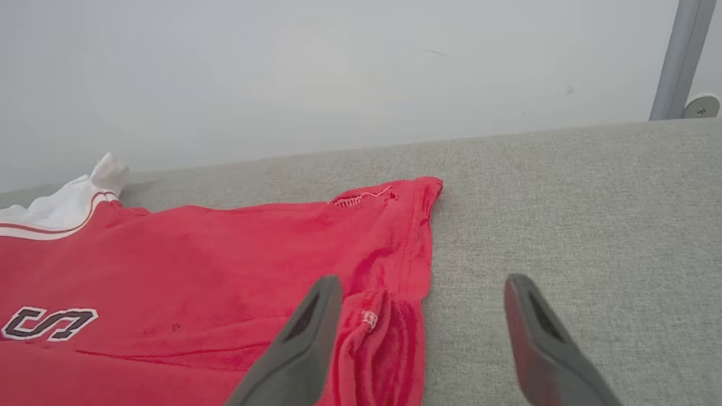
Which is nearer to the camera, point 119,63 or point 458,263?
point 458,263

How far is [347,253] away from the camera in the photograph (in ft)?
0.793

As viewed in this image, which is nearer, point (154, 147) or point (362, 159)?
point (362, 159)

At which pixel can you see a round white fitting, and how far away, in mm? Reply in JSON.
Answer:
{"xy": [700, 106], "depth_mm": 498}

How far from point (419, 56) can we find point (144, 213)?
0.323 meters

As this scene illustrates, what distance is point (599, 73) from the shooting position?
17.12 inches

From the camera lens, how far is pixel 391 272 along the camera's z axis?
226 millimetres

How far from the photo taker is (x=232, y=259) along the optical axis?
26.4cm

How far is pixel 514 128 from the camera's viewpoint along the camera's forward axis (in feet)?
1.640

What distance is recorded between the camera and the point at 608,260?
21.2 centimetres

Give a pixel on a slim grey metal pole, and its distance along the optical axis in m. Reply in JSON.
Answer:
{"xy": [687, 15], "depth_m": 0.406}

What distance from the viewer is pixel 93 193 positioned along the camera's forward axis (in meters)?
0.375

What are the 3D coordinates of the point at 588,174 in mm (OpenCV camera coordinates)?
(165, -21, 275)

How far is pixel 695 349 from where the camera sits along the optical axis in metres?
0.164

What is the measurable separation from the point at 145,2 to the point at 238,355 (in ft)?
1.425

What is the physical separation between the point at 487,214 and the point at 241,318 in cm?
16.5

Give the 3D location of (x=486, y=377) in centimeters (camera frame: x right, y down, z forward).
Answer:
(5.9, 8.4, 18.1)

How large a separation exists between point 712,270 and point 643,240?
38 millimetres

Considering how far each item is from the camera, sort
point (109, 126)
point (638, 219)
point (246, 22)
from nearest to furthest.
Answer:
point (638, 219) → point (246, 22) → point (109, 126)
